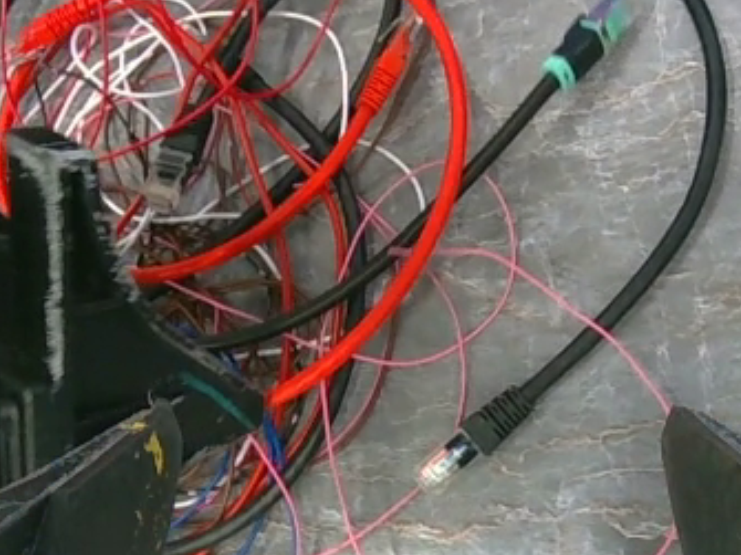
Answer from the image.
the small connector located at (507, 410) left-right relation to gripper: Right.
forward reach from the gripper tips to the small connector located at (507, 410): 7.5 cm.
